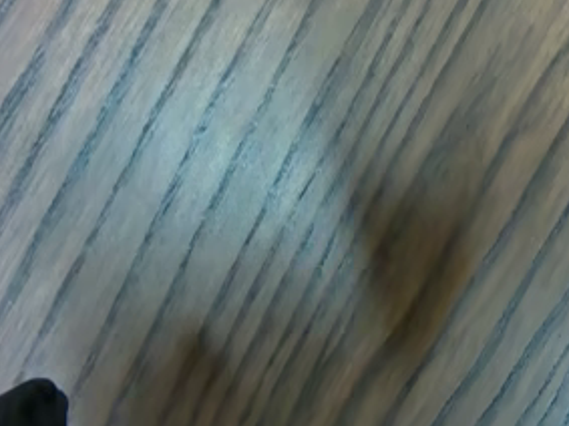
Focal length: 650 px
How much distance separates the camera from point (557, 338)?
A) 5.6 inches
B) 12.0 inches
A
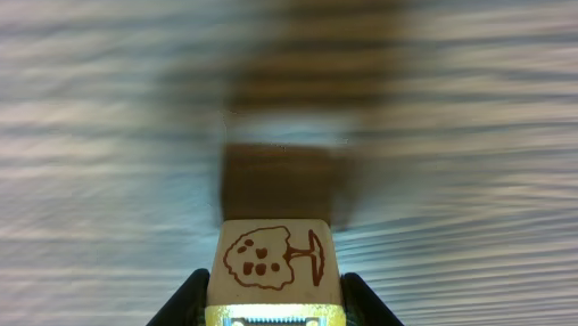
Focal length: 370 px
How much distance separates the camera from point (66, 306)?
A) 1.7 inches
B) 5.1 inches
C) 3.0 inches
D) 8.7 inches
B
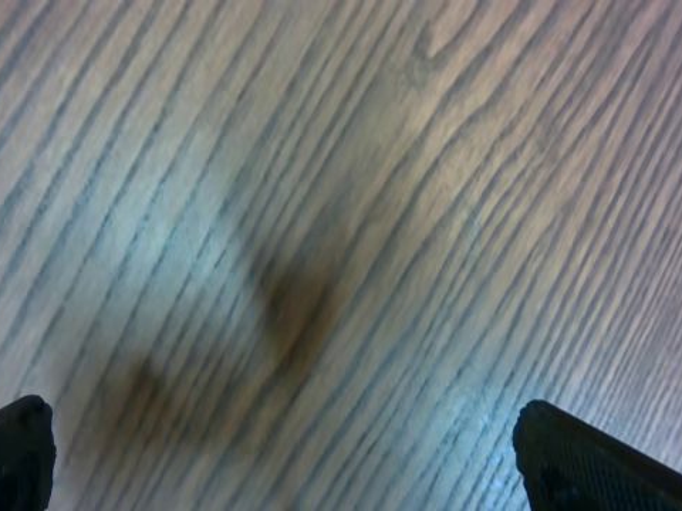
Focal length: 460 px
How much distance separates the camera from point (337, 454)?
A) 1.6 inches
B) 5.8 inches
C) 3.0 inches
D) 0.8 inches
B
